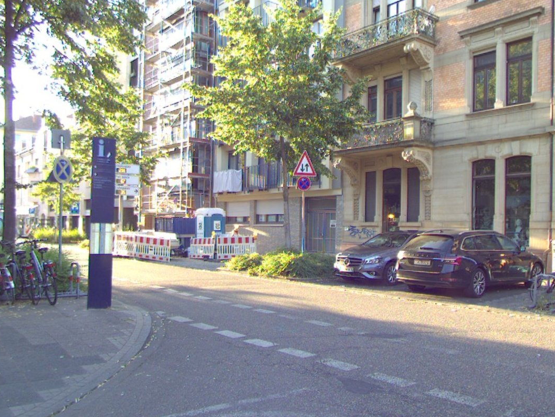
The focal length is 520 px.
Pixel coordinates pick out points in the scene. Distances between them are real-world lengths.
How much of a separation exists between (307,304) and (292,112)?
9460 mm

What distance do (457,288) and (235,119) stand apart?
798 centimetres

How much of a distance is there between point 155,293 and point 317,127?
842 centimetres

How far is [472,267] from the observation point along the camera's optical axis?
1181 centimetres

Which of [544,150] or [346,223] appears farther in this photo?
[346,223]

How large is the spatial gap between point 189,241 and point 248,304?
15.7 meters

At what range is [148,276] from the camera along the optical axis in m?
14.0

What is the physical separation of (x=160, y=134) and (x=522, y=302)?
2819 centimetres

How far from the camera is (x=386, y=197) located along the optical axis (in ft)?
79.2

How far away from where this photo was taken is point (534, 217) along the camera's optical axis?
55.2 ft

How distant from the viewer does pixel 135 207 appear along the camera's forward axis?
116ft

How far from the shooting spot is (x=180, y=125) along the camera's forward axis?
30888mm

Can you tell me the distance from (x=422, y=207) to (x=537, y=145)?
181 inches

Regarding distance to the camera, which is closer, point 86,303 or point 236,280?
point 86,303

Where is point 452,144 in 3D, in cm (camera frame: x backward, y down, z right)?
(-1916, -225, 637)

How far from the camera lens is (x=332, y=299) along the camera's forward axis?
10.5 m

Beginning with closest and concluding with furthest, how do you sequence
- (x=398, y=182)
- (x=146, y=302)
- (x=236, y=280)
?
(x=146, y=302) < (x=236, y=280) < (x=398, y=182)

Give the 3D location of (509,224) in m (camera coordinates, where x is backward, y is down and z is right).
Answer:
(-18.52, 0.54, 8.17)

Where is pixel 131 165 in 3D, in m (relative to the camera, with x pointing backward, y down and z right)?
(-27.90, -2.23, -7.98)

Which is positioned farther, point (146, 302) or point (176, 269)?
point (176, 269)

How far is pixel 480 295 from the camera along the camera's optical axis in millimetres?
11427

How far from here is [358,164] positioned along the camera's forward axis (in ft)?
73.9

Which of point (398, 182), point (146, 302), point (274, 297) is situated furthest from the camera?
point (398, 182)
